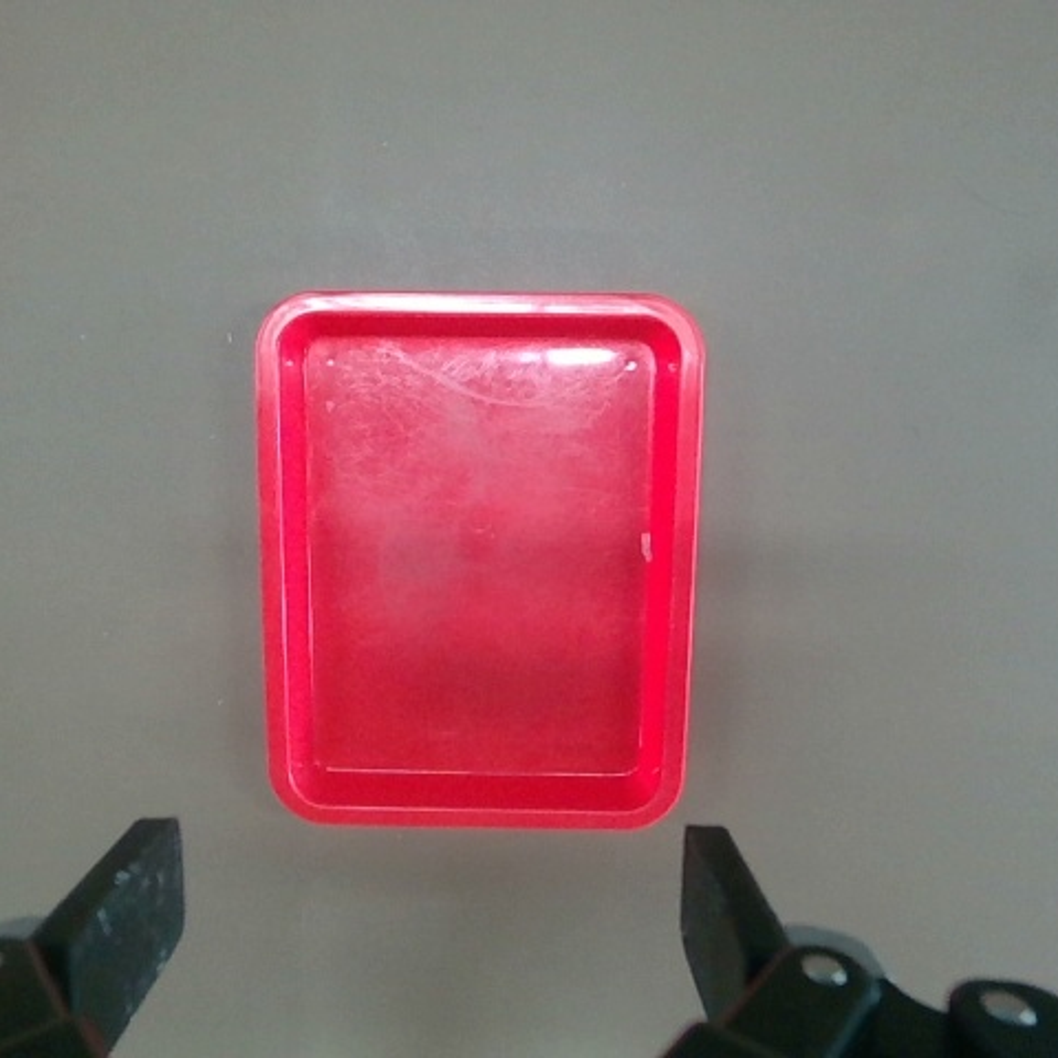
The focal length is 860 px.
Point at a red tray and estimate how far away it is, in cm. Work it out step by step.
Pixel: (479, 457)
Endpoints: (479, 294), (479, 823)
Size in the image = 823 − 294 = 529 px
Real size ≈ 33.1 cm
Depth = focal length × real size / size in the image = 860 × 33.1 / 529 = 53.8 cm
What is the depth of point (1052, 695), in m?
0.554
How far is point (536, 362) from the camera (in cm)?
52.8
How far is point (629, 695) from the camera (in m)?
0.558
